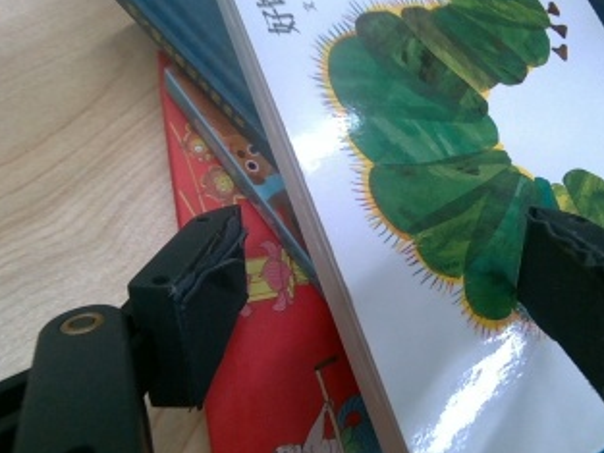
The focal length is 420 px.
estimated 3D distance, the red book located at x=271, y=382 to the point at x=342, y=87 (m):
0.079
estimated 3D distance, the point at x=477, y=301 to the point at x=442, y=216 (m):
0.019
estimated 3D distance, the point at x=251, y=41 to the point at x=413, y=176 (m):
0.046
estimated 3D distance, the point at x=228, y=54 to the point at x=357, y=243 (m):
0.072
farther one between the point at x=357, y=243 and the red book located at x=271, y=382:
red book located at x=271, y=382
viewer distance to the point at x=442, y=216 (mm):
89
